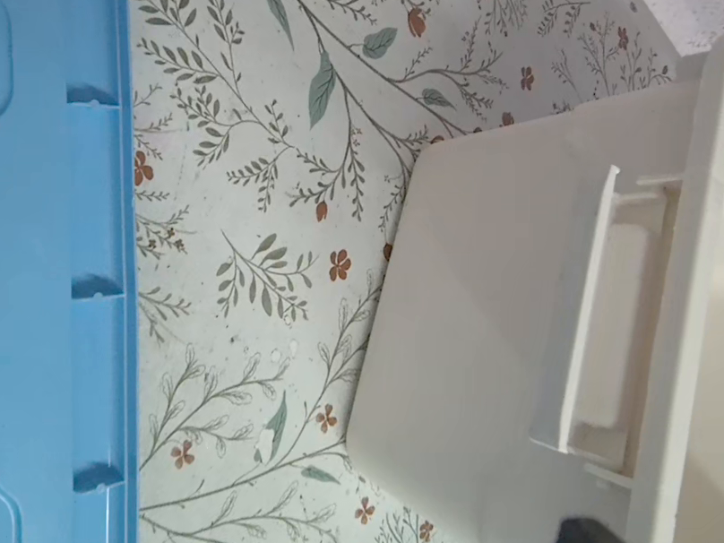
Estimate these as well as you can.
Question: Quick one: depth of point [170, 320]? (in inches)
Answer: Around 11 inches.

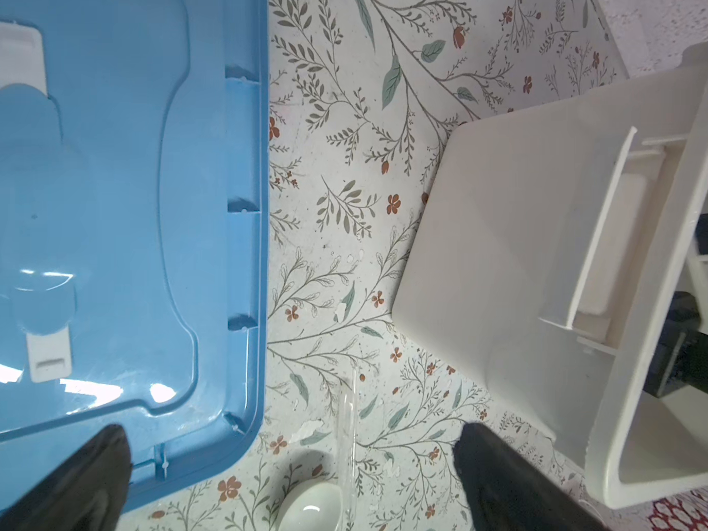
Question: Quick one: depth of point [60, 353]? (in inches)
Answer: Around 7 inches.

